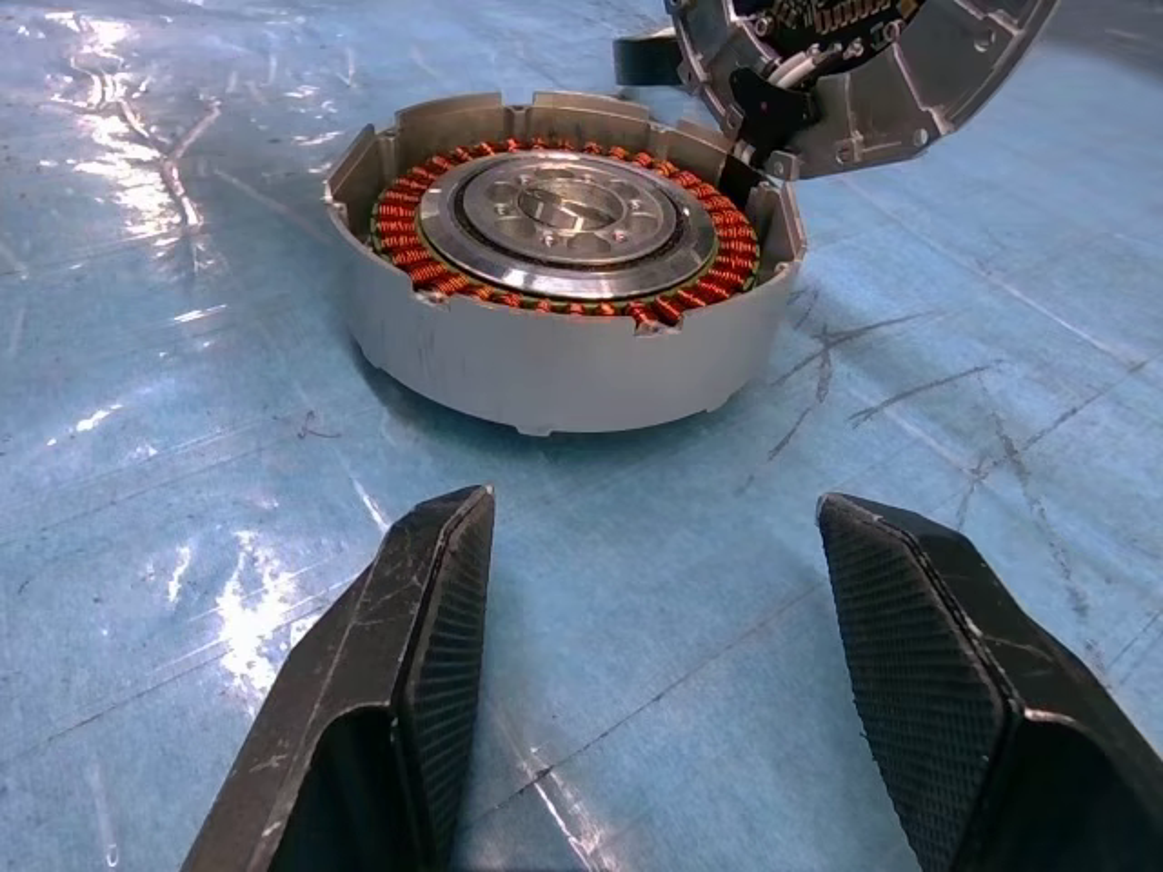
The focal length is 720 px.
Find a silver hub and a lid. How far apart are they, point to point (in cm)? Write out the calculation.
Silver hub: at (567, 226), depth: about 14.3 cm
Lid: at (822, 86), depth: about 14.0 cm
Offset in the image plane: about 5.7 cm
Depth offset = 14.3 - 14.0 = 0.3 cm
Distance = sqrt(offset in the image plane^2 + depth offset^2) = sqrt(5.7^2 + 0.3^2) = 5.7 cm
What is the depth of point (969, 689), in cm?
6.7
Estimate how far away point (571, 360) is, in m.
0.115
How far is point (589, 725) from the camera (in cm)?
10.0
